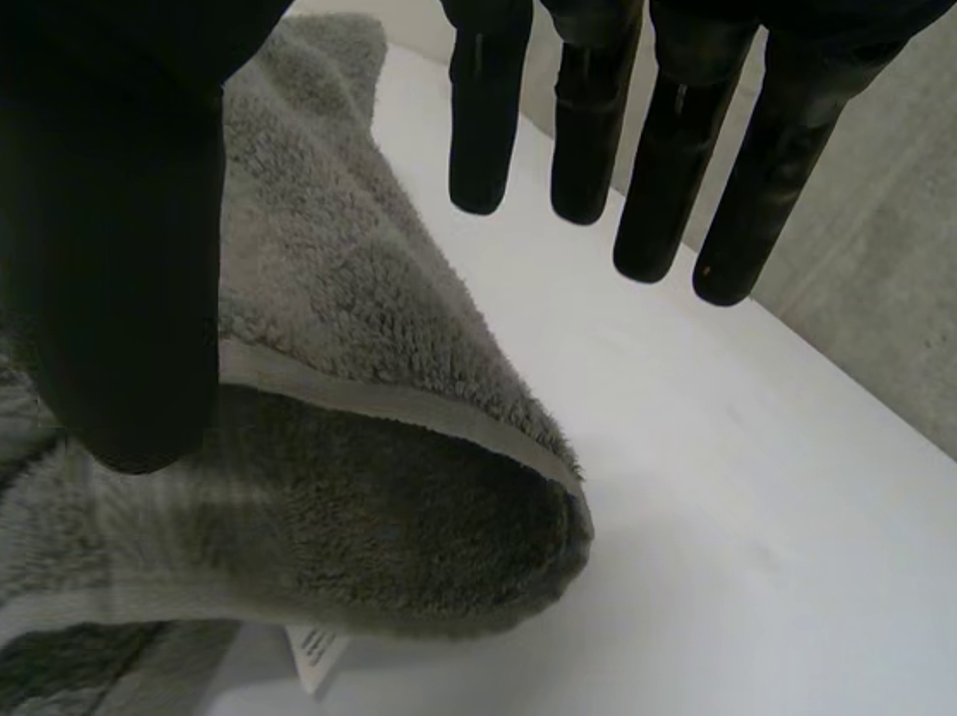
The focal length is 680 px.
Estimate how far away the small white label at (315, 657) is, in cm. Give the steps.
Real size ≈ 1.1 cm
Opposite edges: (289, 642), (330, 667)
Apparent size = √((330 - 289)² + (667 - 642)²) = 48 px
Distance = focal length × real size / apparent size = 680 × 1.1 / 48 = 15.6 cm
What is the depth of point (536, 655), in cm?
18.3
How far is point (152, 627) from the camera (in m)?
0.141
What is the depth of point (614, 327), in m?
0.394
